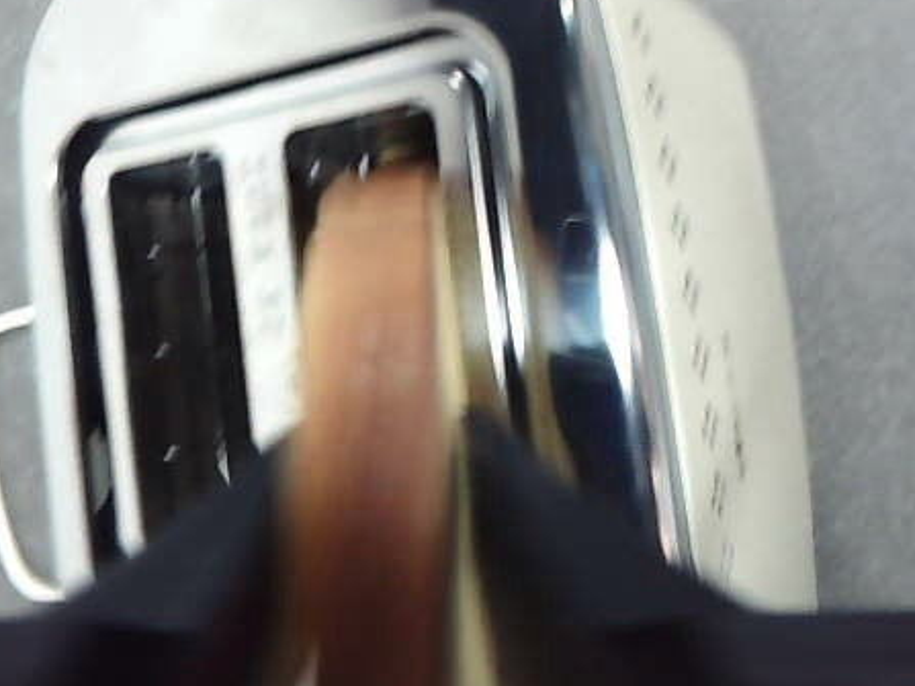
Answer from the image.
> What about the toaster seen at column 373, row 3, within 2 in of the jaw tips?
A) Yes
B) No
B
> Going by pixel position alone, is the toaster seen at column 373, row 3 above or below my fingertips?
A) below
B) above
B
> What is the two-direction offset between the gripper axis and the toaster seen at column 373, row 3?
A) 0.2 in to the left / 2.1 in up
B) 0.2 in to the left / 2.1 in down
A
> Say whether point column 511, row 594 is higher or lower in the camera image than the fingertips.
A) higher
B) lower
B
